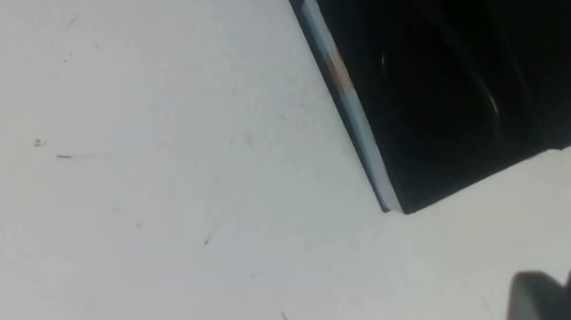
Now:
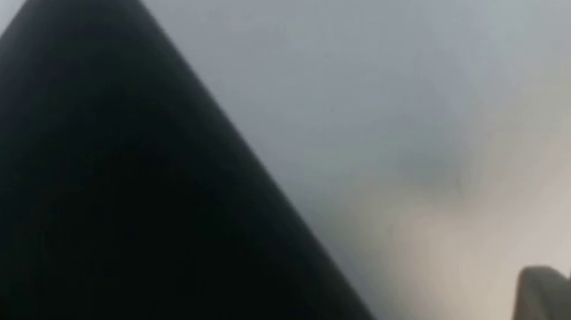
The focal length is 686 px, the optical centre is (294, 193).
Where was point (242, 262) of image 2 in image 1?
out of view
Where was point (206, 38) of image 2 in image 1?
out of view
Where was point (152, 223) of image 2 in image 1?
out of view
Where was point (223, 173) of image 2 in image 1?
out of view
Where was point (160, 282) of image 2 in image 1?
out of view
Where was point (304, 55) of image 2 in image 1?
out of view
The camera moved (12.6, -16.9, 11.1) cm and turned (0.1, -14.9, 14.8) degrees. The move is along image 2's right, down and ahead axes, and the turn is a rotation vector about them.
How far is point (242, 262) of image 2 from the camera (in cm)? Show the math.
In image 1: out of view, so can't triangulate
Estimated depth ≈ 15.6 cm
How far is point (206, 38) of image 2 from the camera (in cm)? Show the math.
In image 1: out of view, so can't triangulate
Estimated depth ≈ 15.9 cm
